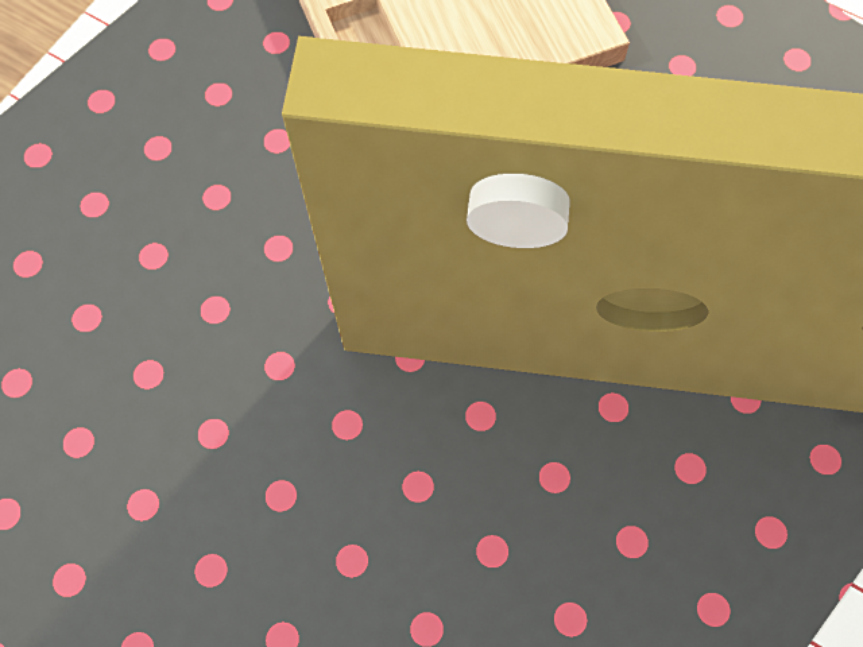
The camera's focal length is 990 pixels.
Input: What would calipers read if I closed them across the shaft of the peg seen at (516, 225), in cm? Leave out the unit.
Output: 2.4
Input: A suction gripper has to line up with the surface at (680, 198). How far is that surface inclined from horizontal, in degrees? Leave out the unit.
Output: 90
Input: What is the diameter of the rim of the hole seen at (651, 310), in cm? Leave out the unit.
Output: 3.2
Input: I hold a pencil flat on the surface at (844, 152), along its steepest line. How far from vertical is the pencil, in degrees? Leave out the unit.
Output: 90
